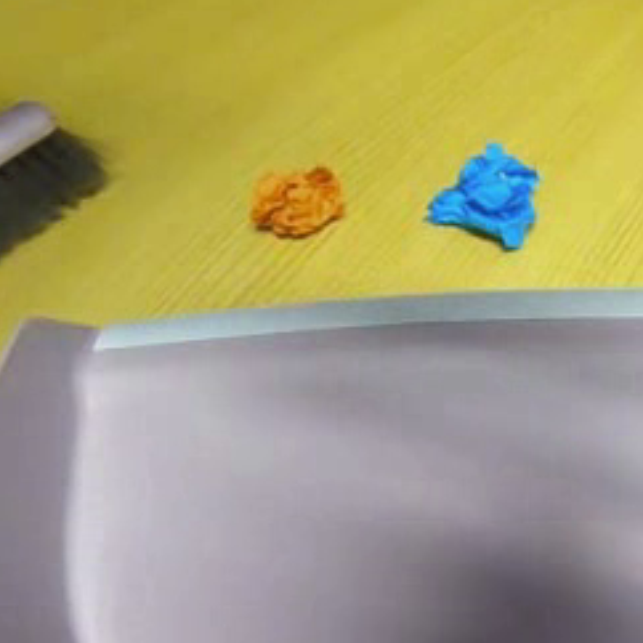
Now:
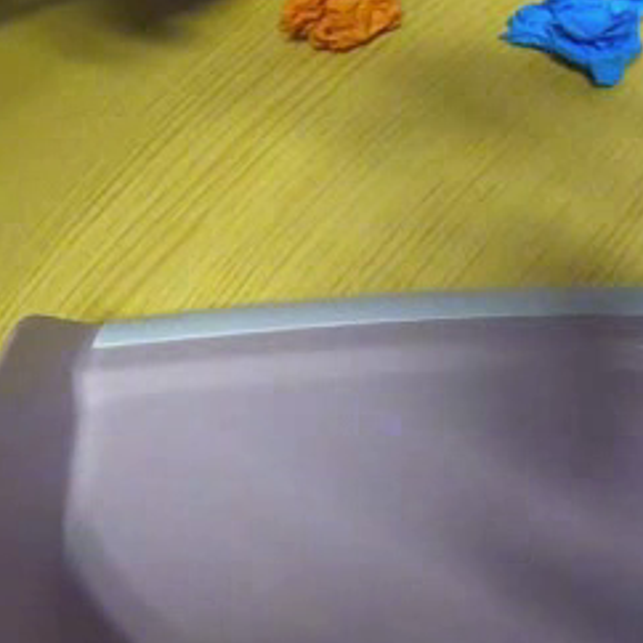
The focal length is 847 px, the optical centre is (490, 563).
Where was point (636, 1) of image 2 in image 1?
[526, 177]
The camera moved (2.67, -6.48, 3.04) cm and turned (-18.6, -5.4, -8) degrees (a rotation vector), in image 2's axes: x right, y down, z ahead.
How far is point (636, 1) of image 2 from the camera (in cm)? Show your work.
Same point in image 1: (526, 177)
Lens distortion: too large to triangulate
Depth by eye ≈ 21.3 cm
